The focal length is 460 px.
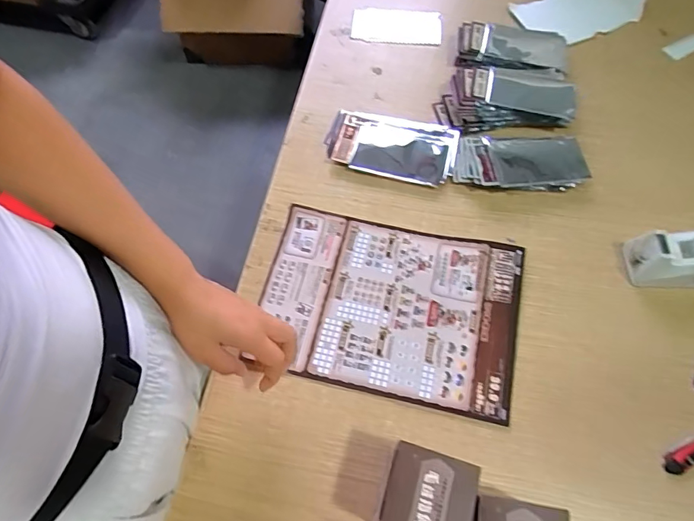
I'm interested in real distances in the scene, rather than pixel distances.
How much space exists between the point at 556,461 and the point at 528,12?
72.2 centimetres

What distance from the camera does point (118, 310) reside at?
13.59 inches

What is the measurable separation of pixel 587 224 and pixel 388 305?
0.912 feet

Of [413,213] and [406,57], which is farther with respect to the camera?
[406,57]

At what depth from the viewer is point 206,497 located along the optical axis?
0.447 m

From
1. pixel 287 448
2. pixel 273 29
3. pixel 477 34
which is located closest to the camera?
pixel 287 448

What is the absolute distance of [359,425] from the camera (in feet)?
1.560

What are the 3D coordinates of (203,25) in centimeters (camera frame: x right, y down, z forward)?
(-52.0, -85.3, 165.4)

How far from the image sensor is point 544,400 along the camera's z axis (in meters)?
0.482

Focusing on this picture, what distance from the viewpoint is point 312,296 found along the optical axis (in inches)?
21.27

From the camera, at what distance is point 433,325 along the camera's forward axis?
52.2cm

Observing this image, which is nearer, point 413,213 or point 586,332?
point 586,332

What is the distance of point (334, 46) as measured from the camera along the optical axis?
74.7cm

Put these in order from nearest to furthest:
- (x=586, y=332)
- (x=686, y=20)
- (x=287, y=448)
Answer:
(x=287, y=448) → (x=586, y=332) → (x=686, y=20)

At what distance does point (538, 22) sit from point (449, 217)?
0.473 m

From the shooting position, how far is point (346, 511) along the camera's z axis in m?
0.438

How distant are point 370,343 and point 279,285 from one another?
0.130m

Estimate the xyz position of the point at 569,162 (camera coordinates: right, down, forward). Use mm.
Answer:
(292, -129, 599)

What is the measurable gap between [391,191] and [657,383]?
372mm

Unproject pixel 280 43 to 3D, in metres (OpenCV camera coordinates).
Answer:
(-0.237, -0.771, 1.617)

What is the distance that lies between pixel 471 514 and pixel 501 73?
575 mm

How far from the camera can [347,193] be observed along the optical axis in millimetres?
606

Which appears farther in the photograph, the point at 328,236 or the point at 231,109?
the point at 231,109
